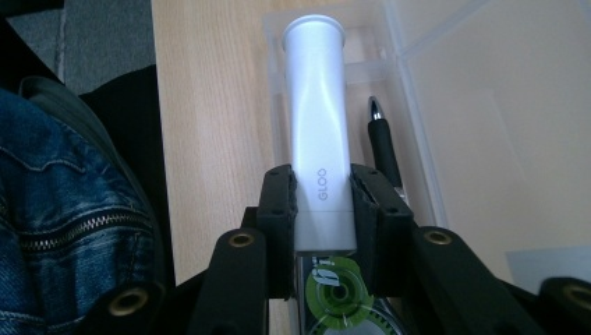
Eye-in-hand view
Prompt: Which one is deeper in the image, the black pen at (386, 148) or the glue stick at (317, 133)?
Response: the black pen

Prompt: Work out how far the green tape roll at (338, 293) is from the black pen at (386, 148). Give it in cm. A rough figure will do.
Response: 8 cm

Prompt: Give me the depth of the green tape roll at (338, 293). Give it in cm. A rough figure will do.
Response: 14 cm

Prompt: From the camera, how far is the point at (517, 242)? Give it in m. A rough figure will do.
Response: 0.15 m

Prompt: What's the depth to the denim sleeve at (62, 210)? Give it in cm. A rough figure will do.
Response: 18 cm

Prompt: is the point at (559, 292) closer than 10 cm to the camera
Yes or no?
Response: yes

